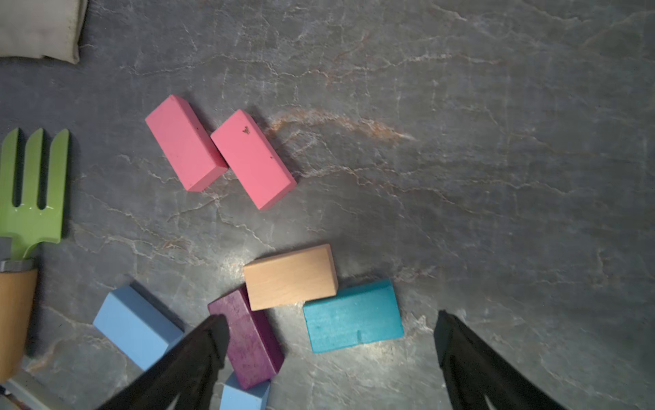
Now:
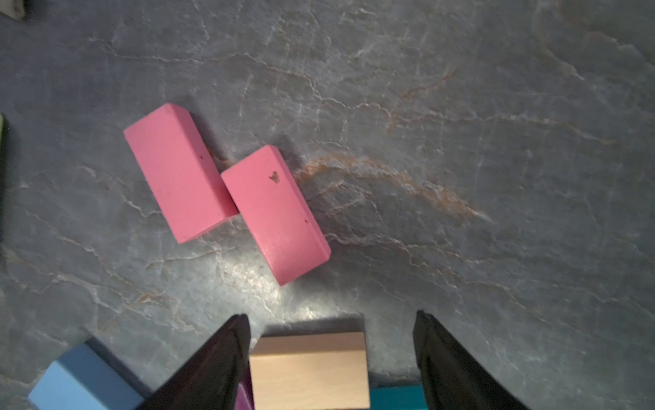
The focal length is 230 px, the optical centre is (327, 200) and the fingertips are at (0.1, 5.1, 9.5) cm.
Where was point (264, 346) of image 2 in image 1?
[255, 261]
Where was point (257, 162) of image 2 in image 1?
[233, 122]
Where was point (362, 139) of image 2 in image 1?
[309, 97]
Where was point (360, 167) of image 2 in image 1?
[310, 118]
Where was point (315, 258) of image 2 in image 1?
[281, 183]
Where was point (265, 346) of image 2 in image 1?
[256, 261]
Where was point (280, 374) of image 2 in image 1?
[267, 277]
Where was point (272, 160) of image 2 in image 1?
[243, 118]
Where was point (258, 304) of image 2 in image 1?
[249, 234]
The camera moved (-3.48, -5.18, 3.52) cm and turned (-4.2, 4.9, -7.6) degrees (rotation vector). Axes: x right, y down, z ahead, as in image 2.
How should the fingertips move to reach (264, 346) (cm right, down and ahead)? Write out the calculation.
In image 1: (255, 261)
Lens distortion: small
With the camera's turn undone = (255, 261) rotated by (4.2, -4.9, 7.6) degrees = (228, 234)
Disparity in y = 234 - 346 = -112 px
Pixels from centre = 234 - 200 = 34 px
Depth = (focal length * move down - pixels from centre * move ahead) / disparity = (230 * (-5.18) - 34 * 3.52) / (-112) = (-1191.4 - 119.68) / (-112) = -1311.08 / (-112) = 11.7 cm
Right of the camera ≈ -3.2 cm
Down from the camera ≈ 6.9 cm
Offset = (right, down, depth) - fingertips = (-3.2, 6.9, 11.7) - (0.1, 5.1, 9.5) = (-3.3, 1.8, 2.2) cm
Is that point where the fingertips would close? no
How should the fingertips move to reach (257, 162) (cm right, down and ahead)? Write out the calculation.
In image 1: (233, 122)
Lens distortion: small
With the camera's turn undone = (233, 122) rotated by (4.2, -4.9, 7.6) degrees = (219, 85)
Disparity in y = 85 - 162 = -77 px
Pixels from centre = 85 - 200 = -115 px
Depth = (focal length * move down - pixels from centre * move ahead) / disparity = (230 * (-5.18) - (-115) * 3.52) / (-77) = (-1191.4 - (-404.8)) / (-77) = -786.6 / (-77) = 10.2 cm
Right of the camera = (x - centre x) * depth / focal length = (257 - 327) * 10.2 / 230 = -3.1 cm
Down from the camera = (y - centre y) * depth / focal length = (162 - 200) * 10.2 / 230 = -1.7 cm
Offset = (right, down, depth) - fingertips = (-3.1, -1.7, 10.2) - (0.1, 5.1, 9.5) = (-3.2, -6.8, 0.7) cm
Is that point where the fingertips would close? no
